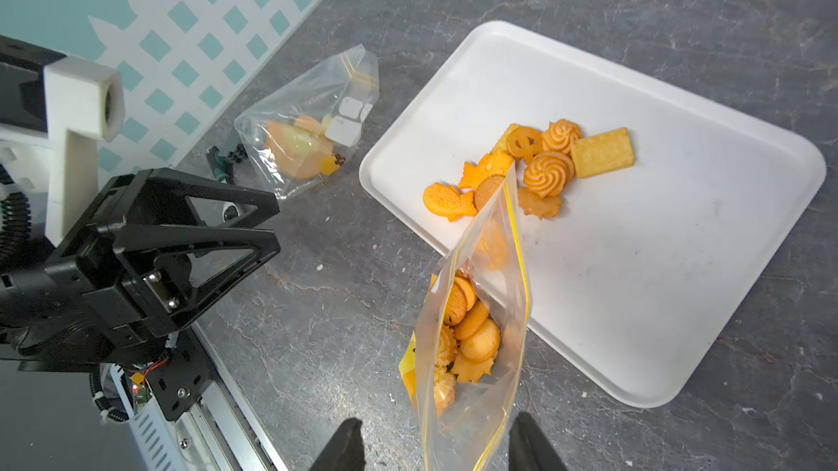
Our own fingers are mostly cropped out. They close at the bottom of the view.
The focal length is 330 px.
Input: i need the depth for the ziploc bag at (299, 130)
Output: 38.0 cm
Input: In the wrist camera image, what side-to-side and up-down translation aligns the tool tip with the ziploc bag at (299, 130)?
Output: left: 15.4 cm, then up: 3.8 cm
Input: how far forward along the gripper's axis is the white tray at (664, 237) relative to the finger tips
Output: 21.9 cm
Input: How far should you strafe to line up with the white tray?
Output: right: 21.2 cm
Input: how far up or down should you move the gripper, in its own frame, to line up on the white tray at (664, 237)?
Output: down: 3.4 cm
